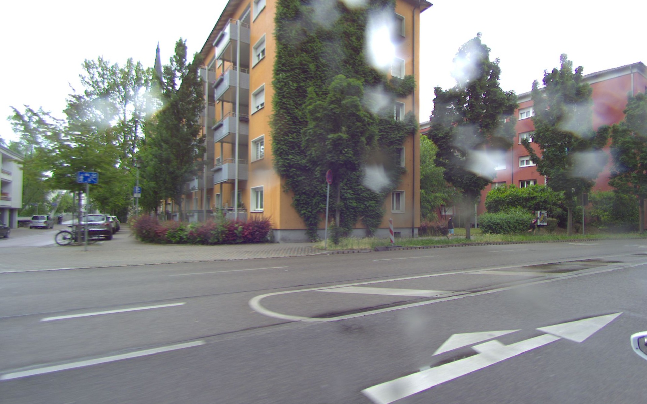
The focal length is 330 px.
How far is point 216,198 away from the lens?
26506 millimetres

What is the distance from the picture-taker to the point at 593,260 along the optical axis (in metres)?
10.3

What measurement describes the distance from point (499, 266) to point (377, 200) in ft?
36.5

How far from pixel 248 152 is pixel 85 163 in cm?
820

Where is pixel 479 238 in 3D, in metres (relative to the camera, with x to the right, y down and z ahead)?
(8.57, 1.85, 18.50)

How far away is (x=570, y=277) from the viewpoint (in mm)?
7611

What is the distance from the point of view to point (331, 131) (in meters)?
14.2

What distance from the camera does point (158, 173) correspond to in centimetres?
2128

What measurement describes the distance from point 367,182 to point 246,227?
24.7 feet

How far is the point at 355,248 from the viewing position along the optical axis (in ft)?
45.9

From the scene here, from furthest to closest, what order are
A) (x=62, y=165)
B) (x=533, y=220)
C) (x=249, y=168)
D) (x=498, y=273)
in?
(x=533, y=220) > (x=249, y=168) > (x=62, y=165) > (x=498, y=273)

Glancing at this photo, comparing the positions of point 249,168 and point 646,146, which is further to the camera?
point 646,146

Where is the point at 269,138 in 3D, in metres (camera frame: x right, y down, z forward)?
(-2.87, -3.21, 16.82)

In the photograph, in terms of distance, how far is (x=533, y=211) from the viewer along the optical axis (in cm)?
2588

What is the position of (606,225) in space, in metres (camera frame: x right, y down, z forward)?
(25.47, 1.79, 30.16)

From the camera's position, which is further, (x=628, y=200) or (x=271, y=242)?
(x=628, y=200)

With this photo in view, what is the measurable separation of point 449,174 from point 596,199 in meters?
21.1

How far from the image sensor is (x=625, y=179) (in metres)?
27.3

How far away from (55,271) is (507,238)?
20.7 metres

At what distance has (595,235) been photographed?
24023 mm

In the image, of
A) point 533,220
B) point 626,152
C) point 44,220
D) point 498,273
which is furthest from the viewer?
point 44,220

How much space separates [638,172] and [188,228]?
33.8 metres

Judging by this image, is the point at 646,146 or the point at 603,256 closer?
the point at 603,256
